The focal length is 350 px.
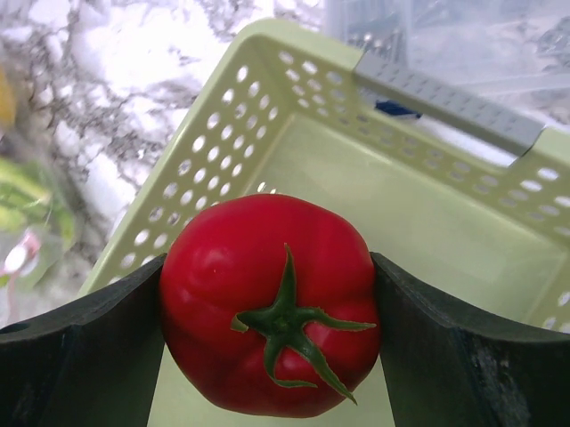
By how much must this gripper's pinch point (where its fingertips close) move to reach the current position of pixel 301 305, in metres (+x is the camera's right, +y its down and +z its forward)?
(0.010, 0.008, -0.043)

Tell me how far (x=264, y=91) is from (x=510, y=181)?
141 mm

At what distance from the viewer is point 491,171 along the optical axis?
0.545 feet

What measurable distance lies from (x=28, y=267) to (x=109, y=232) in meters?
0.09

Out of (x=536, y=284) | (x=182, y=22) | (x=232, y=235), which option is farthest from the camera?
(x=182, y=22)

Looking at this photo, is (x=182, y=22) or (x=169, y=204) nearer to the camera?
(x=169, y=204)

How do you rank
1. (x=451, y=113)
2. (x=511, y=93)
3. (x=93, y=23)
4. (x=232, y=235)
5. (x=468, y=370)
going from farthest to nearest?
1. (x=93, y=23)
2. (x=511, y=93)
3. (x=451, y=113)
4. (x=232, y=235)
5. (x=468, y=370)

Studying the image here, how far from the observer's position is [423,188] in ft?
0.72

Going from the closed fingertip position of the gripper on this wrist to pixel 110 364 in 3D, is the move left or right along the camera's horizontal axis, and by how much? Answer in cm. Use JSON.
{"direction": "left", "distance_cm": 4.0}

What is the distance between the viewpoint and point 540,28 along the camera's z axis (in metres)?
0.21

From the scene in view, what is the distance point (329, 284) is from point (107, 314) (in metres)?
0.06

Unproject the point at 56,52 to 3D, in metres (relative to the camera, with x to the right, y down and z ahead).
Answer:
(-0.223, -0.158, 0.333)

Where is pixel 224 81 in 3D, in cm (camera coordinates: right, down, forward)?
(-3.2, -6.9, 18.0)

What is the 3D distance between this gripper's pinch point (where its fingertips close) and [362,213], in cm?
9.7

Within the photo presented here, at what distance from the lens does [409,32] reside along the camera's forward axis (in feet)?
0.77

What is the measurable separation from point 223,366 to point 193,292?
0.03m

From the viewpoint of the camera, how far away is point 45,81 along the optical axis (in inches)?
13.00

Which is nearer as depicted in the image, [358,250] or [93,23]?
[358,250]

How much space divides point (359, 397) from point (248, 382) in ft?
0.43

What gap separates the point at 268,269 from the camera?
0.10 m

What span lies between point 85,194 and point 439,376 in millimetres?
302

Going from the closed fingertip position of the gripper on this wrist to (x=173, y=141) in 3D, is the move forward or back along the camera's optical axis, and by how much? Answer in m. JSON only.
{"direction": "forward", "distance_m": 0.027}

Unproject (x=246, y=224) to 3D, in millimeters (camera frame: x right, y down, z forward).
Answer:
(-13, 3, 107)

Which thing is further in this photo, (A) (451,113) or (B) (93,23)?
(B) (93,23)

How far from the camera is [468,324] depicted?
7.3 cm

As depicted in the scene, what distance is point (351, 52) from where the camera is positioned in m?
0.16

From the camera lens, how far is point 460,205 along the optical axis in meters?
0.21
